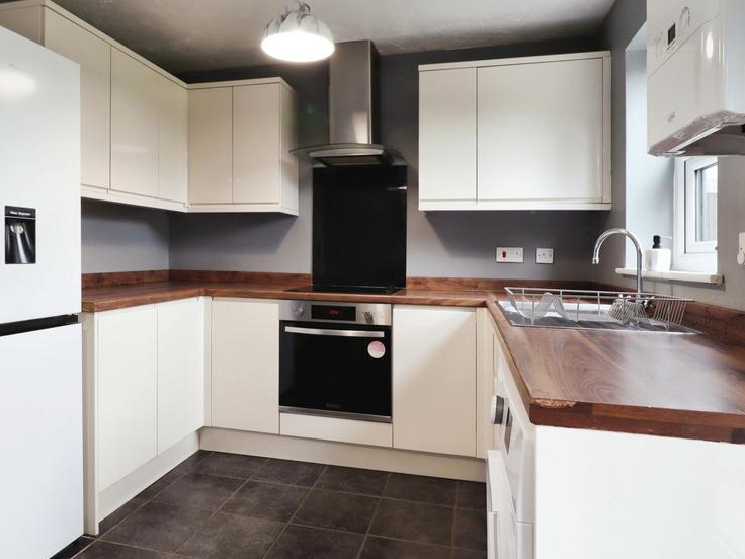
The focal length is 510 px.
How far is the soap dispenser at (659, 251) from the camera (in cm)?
196.4
